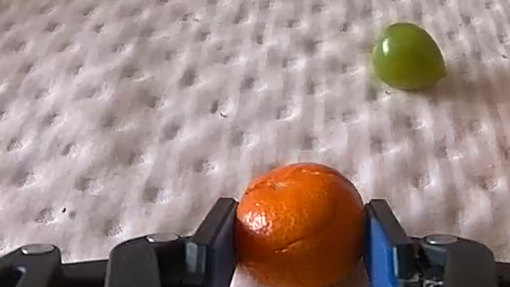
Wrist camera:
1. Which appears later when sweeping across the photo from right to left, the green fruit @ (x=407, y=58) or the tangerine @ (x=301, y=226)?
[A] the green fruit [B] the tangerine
[B]
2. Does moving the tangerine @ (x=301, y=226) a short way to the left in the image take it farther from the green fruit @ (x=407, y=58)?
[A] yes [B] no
[A]
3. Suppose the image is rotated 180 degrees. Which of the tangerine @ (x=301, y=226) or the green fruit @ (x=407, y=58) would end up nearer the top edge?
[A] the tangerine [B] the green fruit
[A]
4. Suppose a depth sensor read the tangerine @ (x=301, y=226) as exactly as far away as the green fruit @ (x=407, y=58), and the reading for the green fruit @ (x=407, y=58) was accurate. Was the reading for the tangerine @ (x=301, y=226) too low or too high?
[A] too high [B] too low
[A]
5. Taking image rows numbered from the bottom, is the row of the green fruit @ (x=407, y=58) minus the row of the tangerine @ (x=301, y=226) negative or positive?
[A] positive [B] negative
[A]
